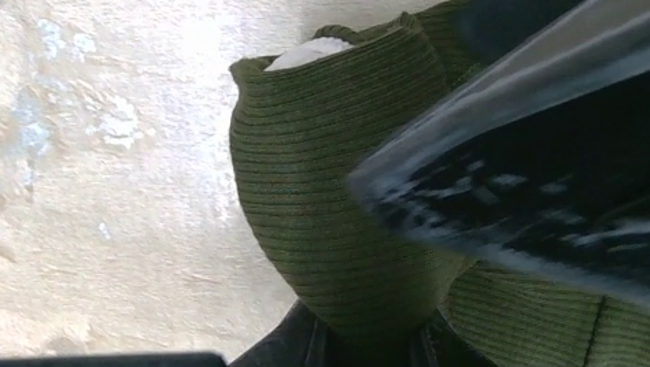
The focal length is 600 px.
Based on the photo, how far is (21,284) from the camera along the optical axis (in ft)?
0.577

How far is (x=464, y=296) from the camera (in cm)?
15.0

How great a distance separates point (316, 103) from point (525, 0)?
0.179ft

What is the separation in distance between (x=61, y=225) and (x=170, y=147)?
3.9 cm

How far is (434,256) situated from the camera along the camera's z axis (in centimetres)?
10.6

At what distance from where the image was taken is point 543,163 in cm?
6.8

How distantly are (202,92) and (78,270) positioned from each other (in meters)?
0.064

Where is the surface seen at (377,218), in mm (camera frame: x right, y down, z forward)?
(9, 6, 95)

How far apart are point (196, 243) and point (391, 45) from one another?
0.287 ft

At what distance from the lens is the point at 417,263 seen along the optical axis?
10.5cm

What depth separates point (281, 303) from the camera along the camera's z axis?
169 millimetres

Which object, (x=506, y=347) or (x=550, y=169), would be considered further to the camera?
(x=506, y=347)

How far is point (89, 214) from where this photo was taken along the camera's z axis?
6.50 inches

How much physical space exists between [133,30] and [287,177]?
69 mm

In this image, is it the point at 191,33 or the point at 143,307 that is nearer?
the point at 191,33

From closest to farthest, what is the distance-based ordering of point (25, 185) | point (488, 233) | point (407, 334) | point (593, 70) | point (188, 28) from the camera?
point (593, 70), point (488, 233), point (407, 334), point (188, 28), point (25, 185)

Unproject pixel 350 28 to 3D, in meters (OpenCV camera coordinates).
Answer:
(0.006, -0.037, 0.139)

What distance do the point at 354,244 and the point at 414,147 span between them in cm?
2.9

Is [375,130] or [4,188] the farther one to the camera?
[4,188]

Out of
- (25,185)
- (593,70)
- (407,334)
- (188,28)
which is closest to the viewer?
(593,70)

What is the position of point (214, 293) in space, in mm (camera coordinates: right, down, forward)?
(-30, 30, 170)

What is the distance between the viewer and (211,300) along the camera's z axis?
0.560 feet

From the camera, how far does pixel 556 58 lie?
59 mm
